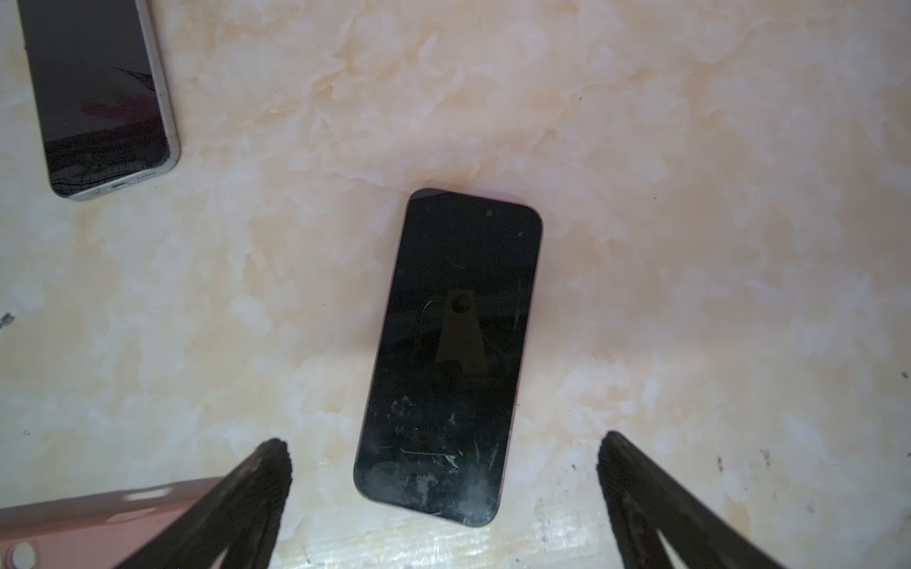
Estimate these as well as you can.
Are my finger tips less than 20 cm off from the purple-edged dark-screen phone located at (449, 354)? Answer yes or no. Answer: Yes.
